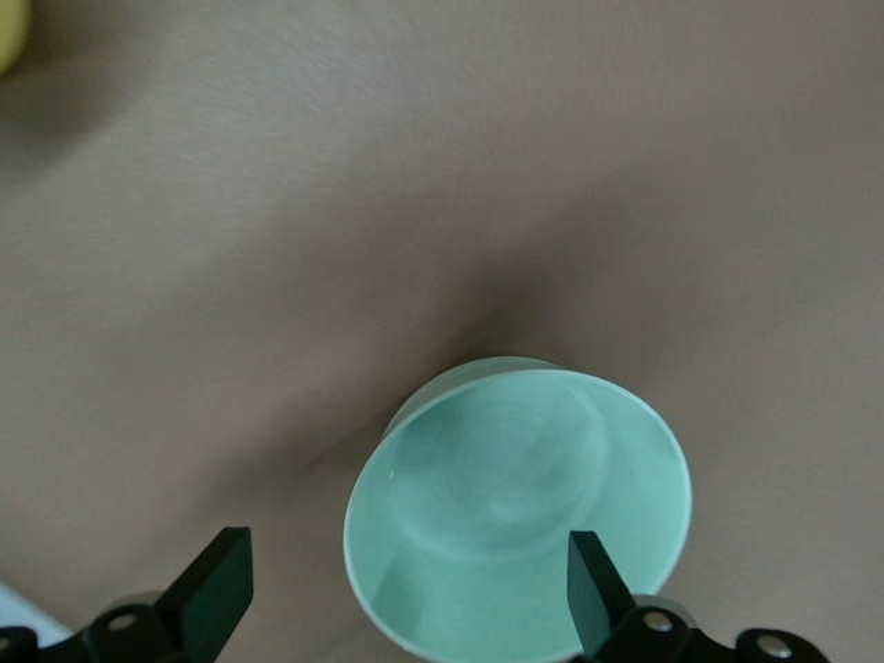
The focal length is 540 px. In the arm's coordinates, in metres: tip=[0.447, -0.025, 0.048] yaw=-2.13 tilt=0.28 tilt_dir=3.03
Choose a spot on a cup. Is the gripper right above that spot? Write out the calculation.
Cup: pixel (514, 452)
Going straight down, the gripper lands at: (404, 459)
Offset right in the image ≈ 0.044 m
Offset up in the image ≈ -0.001 m
Image right, in the arm's axes = (cos(yaw), sin(yaw)) = (cos(-2.13), sin(-2.13)) = (-0.531, -0.848)
Image up, in the arm's axes = (-sin(yaw), cos(yaw)) = (0.848, -0.531)
Move = offset right * image right + offset up * image up = 0.044 * (-0.531, -0.848) + (-0.001) * (0.848, -0.531) = (-0.024, -0.037) m
New position = tip + move = (0.447, -0.025) + (-0.024, -0.037) = (0.423, -0.062) m
Length of the move = sqrt((-0.024)^2 + (-0.037)^2) = 0.044 m
Lined up (within 0.02 m)? 0.044 >= 0.02, so no
